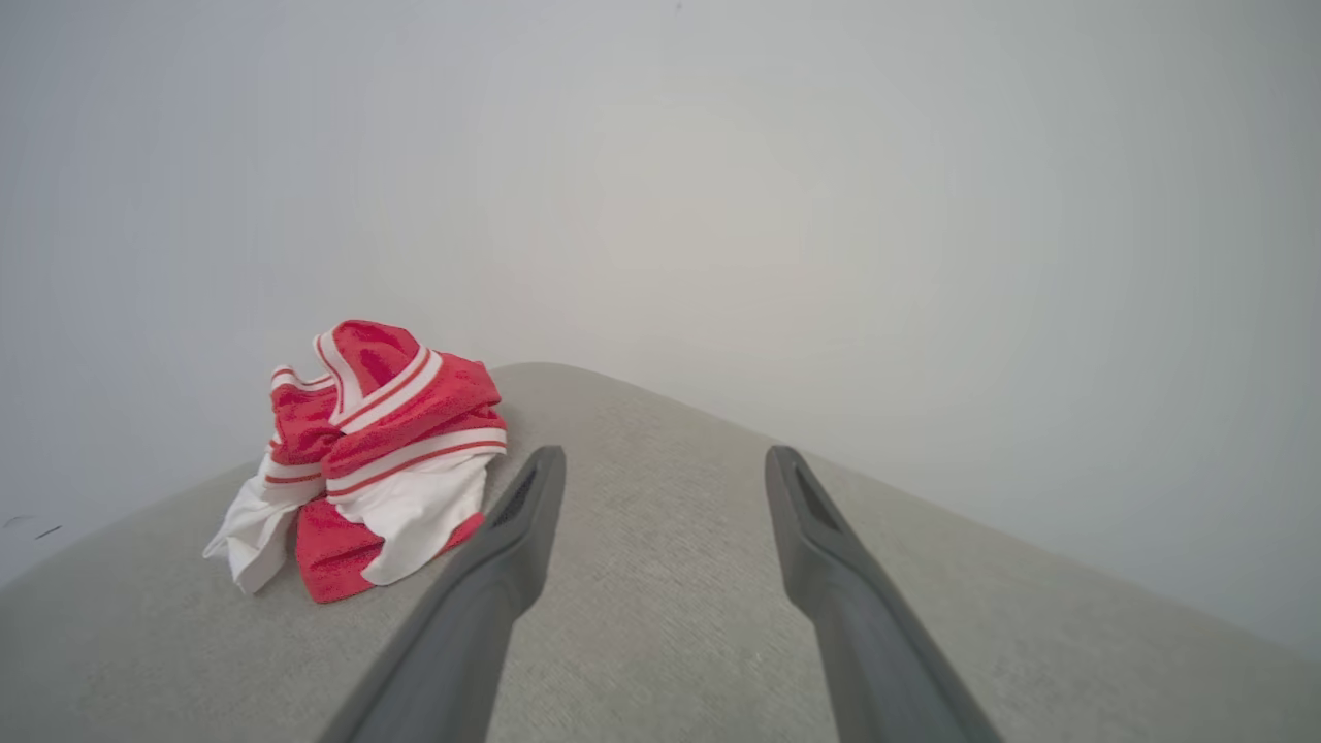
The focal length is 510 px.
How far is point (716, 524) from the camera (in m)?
0.330
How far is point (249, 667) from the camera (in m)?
0.245
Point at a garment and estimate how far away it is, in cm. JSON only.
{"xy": [373, 454], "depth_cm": 29.9}
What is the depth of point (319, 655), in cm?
24.9
